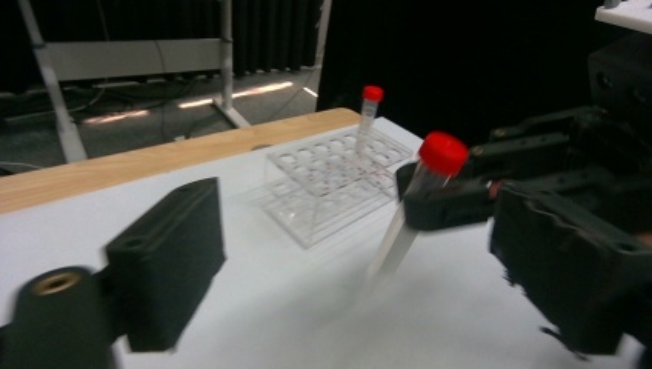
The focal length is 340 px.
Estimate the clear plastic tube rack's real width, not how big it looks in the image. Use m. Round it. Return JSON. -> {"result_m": 0.11}
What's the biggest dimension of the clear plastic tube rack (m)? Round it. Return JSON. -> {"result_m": 0.17}
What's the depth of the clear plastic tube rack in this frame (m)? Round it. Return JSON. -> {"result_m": 0.31}
